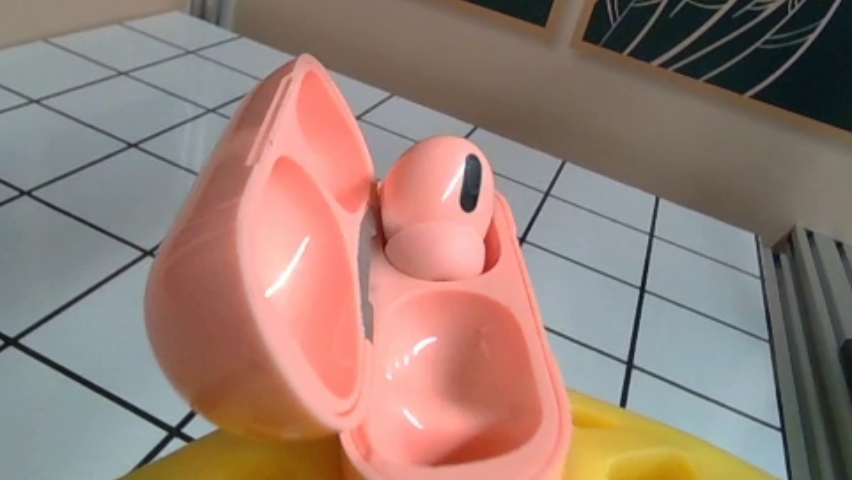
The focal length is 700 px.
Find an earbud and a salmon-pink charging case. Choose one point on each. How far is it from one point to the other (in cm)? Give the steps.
Earbud: pixel (438, 192), depth ≈ 8.6 cm
Salmon-pink charging case: pixel (450, 406), depth ≈ 7.1 cm
Difference in the image plane ≈ 2.1 cm
Depth difference = 8.6 − 7.1 = 1.5 cm
Total distance = √(difference in the image plane² + depth difference²) = √(2.1² + 1.5²) = 2.6 cm
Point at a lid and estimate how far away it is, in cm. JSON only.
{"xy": [254, 294], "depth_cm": 5.6}
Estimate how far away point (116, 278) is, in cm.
40.8
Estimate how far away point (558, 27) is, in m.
0.757
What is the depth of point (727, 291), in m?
0.574
